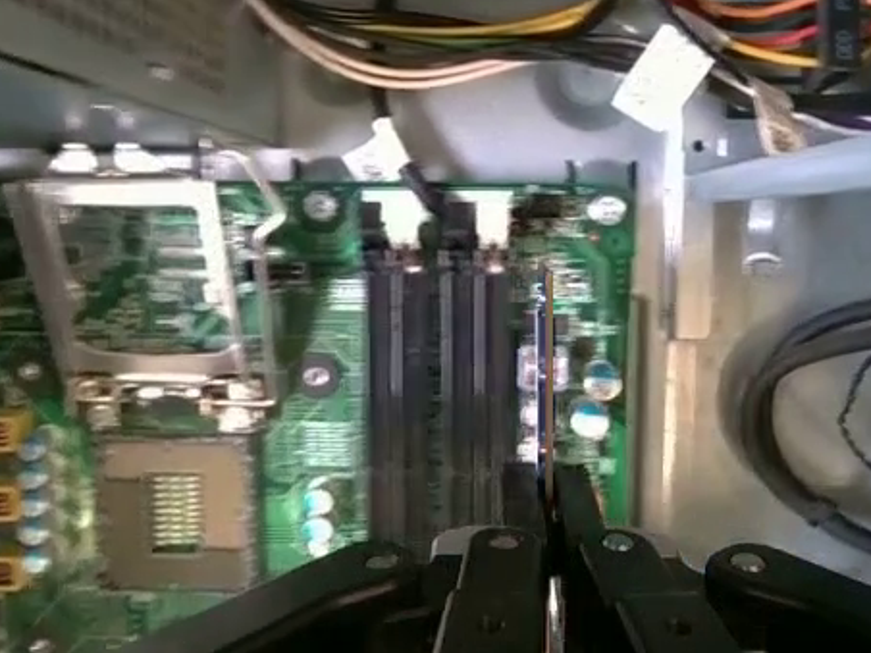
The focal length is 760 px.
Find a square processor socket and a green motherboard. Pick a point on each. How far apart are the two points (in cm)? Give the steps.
Square processor socket: at (176, 503), depth: about 19.9 cm
Green motherboard: at (52, 526), depth: about 19.9 cm
Offset in the image plane: about 3.3 cm
Depth offset = 19.9 - 19.9 = 0.0 cm
Distance = sqrt(offset in the image plane^2 + depth offset^2) = sqrt(3.3^2 + 0.0^2) = 3.3 cm
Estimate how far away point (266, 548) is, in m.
0.200
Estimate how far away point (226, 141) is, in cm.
17.2
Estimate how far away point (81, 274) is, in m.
0.190
